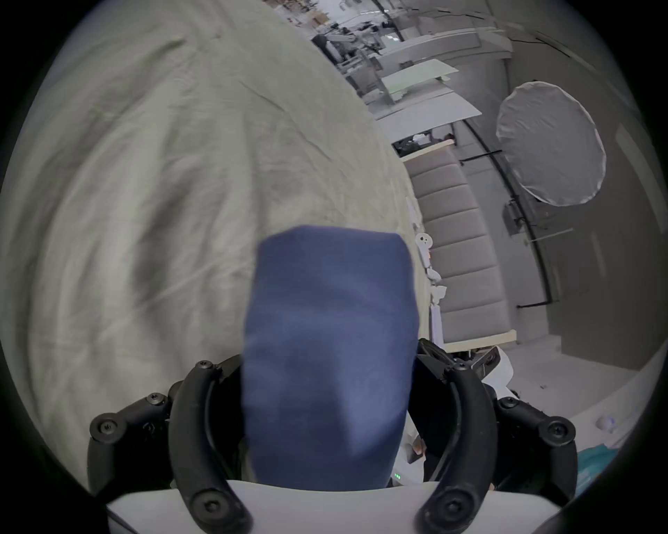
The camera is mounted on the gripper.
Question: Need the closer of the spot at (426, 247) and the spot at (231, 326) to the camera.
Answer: the spot at (231, 326)

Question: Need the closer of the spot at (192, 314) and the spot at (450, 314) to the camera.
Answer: the spot at (192, 314)

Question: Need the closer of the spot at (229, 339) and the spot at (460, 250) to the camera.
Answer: the spot at (229, 339)

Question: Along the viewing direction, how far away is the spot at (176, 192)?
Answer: 7.5 centimeters

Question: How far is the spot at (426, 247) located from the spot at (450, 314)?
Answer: 38.5 centimeters

